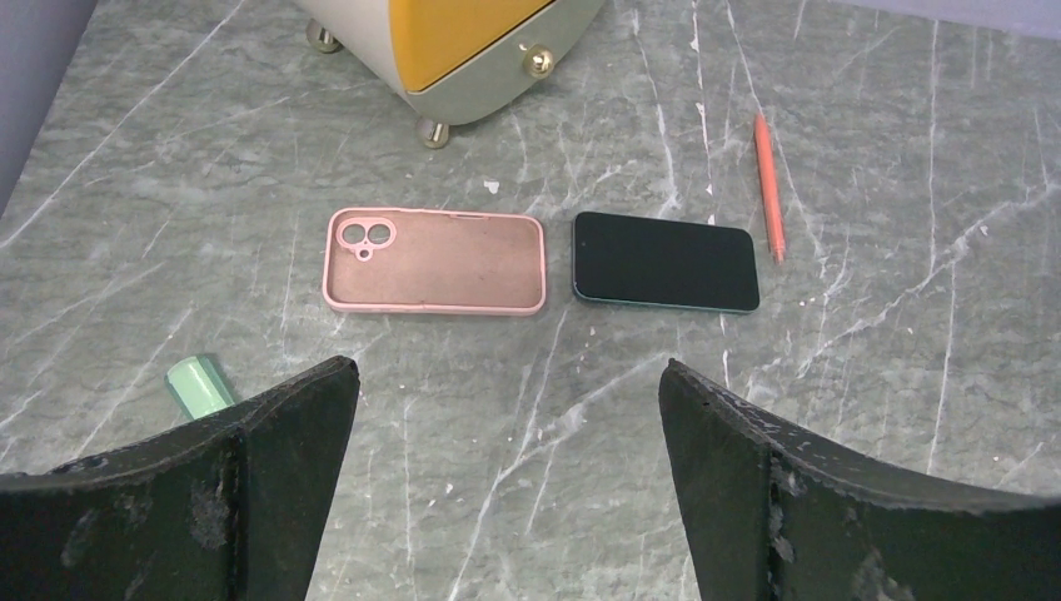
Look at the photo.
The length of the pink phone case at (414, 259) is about 15.5 centimetres.
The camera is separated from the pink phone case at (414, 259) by 38.5 centimetres.
